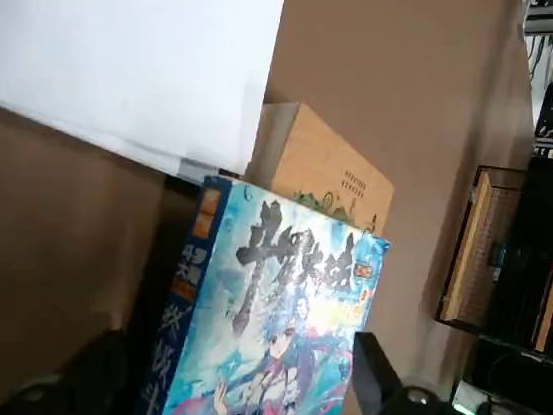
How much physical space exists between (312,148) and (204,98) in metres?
0.067

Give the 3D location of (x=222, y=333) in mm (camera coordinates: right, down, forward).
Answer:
(-20, 48, 145)

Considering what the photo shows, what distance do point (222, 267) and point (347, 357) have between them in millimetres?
130

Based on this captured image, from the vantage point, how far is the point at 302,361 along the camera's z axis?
0.195 metres

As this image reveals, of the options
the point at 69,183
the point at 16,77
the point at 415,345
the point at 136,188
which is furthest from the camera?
the point at 415,345

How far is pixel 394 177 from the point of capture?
1.197 feet

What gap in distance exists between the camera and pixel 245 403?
16.5cm

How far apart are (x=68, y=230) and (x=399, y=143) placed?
0.992ft

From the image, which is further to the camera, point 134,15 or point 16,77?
point 134,15

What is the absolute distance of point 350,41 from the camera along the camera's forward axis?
24.8 cm

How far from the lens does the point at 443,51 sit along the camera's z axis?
1.343 ft

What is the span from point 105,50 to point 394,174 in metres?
0.293

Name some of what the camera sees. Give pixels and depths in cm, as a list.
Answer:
- paper [110,56]: 12.1 cm
- tan book [329,171]: 22.0 cm

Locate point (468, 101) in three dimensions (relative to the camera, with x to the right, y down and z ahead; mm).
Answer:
(266, -147, 548)

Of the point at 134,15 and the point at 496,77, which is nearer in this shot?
the point at 134,15

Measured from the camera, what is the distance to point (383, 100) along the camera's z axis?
1.012 ft

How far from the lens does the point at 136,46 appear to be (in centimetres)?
12.8

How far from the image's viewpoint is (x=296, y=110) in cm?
18.3
